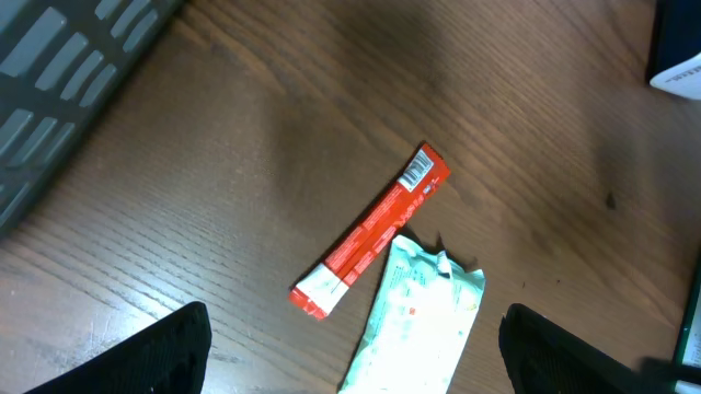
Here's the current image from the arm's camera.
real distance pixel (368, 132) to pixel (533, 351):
8.4 inches.
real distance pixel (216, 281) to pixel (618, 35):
16.6 inches.
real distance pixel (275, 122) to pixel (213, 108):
1.7 inches.
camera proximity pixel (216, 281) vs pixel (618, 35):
Pixel (216, 281).
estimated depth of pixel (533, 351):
3.1 inches.
